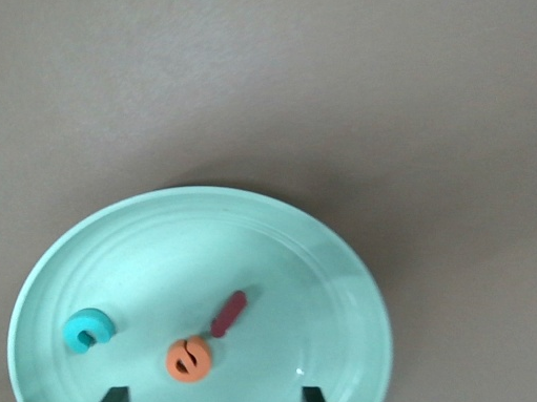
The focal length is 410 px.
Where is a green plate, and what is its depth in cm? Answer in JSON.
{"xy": [161, 256], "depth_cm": 21.0}
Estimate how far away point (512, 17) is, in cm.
19.2
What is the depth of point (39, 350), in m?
0.211
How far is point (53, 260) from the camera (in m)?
0.191
